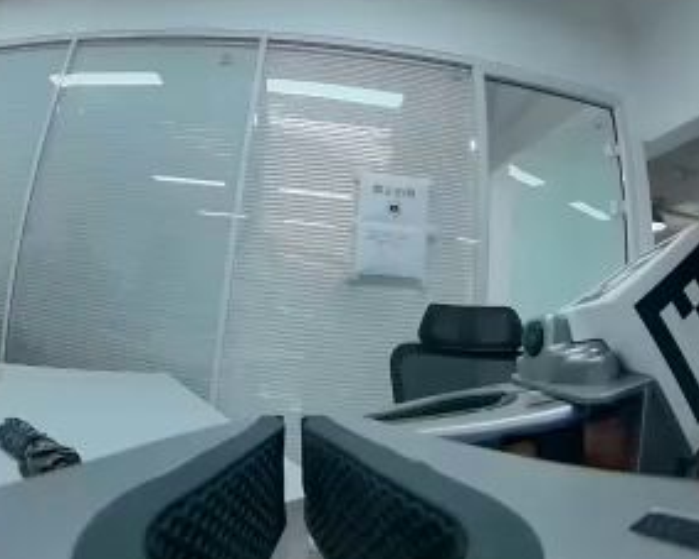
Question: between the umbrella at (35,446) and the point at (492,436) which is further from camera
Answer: the umbrella at (35,446)

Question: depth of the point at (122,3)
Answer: 1.46m

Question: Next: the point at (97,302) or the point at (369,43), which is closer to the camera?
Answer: the point at (97,302)

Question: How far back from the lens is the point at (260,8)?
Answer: 1.58m

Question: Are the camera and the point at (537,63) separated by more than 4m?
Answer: no

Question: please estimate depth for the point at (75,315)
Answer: 1.37m

